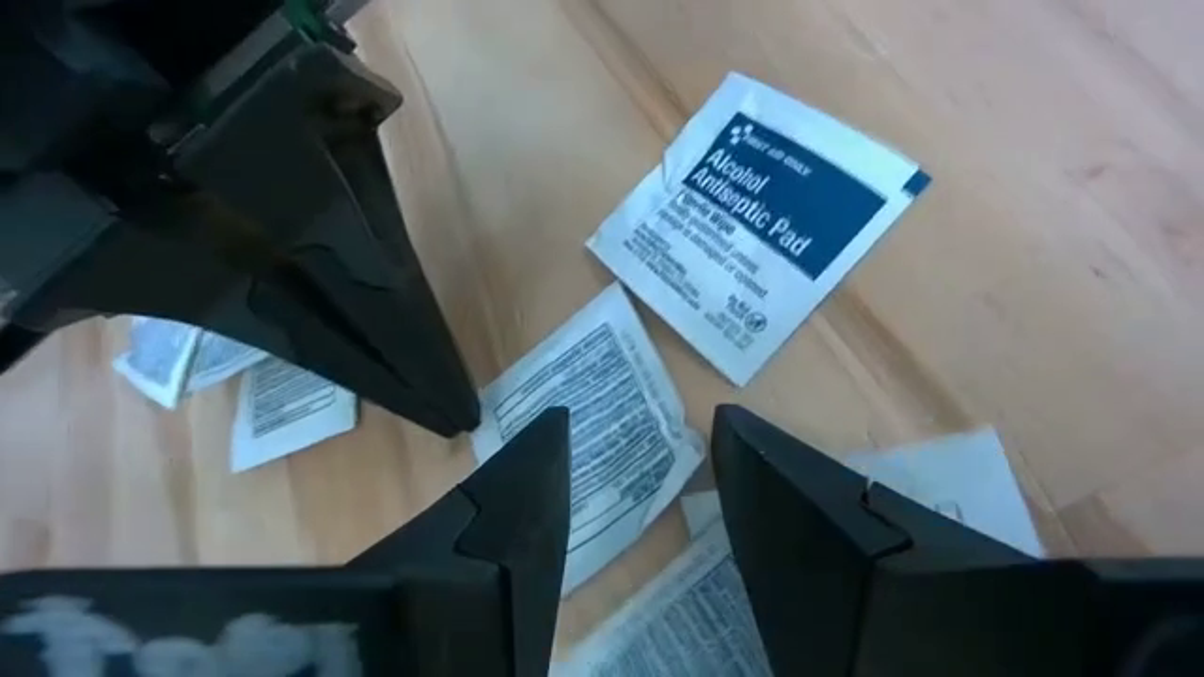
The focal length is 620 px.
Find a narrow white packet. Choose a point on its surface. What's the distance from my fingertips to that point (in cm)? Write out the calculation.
Where the fingertips would meet: at (659, 443), depth: about 10.9 cm
Narrow white packet: at (776, 190), depth: about 11.7 cm
Forward = object depth - fingertip depth = 11.7 - 10.9 = 0.8 cm
Right of the fingertips: about 2.3 cm
Down from the fingertips: about -4.7 cm
Total distance = sqrt(forward^2 + right^2 + down^2) = sqrt(0.8^2 + 2.3^2 + (-4.7)^2) = 5.3 cm
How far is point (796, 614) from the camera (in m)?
0.080
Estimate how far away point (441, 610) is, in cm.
4.0
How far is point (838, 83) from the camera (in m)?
0.117
